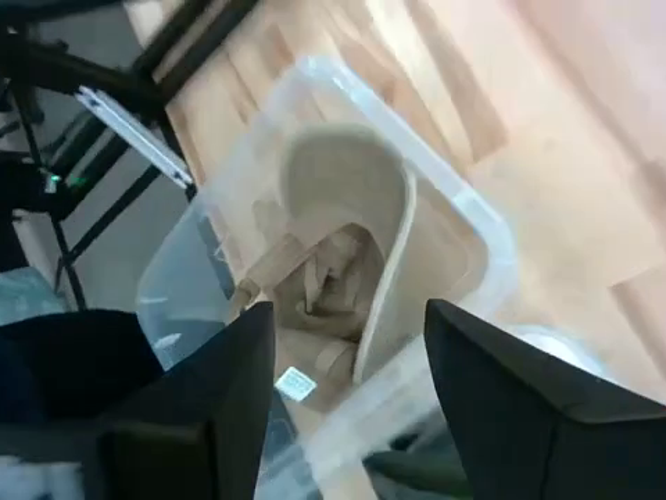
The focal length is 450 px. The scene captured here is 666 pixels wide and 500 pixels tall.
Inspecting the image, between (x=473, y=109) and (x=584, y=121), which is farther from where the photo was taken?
(x=473, y=109)

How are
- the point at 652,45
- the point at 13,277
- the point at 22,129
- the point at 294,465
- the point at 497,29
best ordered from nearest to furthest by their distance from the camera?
the point at 294,465 → the point at 652,45 → the point at 497,29 → the point at 13,277 → the point at 22,129

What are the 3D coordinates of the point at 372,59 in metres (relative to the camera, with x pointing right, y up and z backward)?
(0.036, 0.176, -0.416)

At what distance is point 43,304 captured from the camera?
6.868 ft

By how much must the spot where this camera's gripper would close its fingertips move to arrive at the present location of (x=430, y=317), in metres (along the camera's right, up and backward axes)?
(0.018, 0.001, -0.005)

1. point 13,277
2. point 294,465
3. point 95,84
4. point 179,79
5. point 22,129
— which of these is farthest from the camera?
point 22,129

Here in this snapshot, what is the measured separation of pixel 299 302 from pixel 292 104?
0.139m

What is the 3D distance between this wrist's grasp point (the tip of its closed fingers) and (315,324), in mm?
227

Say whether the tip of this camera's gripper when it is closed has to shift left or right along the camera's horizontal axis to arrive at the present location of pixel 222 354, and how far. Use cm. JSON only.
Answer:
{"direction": "left", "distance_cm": 2.5}

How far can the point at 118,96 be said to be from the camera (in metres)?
0.508

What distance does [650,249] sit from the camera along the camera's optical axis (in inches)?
12.22

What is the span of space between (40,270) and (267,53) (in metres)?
2.298

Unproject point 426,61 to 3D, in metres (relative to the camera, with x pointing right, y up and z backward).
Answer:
(0.080, 0.161, -0.389)

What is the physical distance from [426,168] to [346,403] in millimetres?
139

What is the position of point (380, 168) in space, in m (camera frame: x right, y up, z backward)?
(0.028, 0.049, -0.275)

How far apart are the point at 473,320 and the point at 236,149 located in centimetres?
24.1

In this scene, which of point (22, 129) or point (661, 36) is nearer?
point (661, 36)

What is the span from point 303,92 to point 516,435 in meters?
0.246

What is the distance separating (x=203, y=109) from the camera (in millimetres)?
530

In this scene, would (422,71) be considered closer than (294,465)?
No

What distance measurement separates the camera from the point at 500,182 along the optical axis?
360 millimetres

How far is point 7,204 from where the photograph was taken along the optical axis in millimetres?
602

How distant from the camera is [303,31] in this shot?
45.5cm

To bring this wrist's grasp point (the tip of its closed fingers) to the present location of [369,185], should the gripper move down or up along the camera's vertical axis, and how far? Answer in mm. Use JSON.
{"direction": "up", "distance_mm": 59}

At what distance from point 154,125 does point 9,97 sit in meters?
2.528

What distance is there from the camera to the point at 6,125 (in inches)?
98.09

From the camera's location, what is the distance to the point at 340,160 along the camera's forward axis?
28.3 cm
